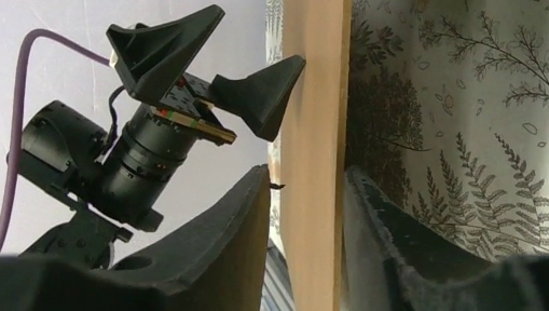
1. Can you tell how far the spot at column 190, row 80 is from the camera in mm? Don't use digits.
four hundred twenty-nine millimetres
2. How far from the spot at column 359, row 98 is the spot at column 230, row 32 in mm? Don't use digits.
three hundred twenty-two millimetres
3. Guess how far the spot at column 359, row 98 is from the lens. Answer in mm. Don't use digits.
three hundred fifty-nine millimetres
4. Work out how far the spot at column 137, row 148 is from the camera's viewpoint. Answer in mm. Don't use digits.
three hundred ninety-one millimetres
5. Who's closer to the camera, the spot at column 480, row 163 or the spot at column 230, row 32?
the spot at column 480, row 163
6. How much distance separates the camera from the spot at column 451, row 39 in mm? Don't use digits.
two hundred forty-eight millimetres
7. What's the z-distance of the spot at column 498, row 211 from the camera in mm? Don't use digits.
two hundred twenty-eight millimetres
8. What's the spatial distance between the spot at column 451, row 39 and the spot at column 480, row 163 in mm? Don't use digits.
seventy millimetres
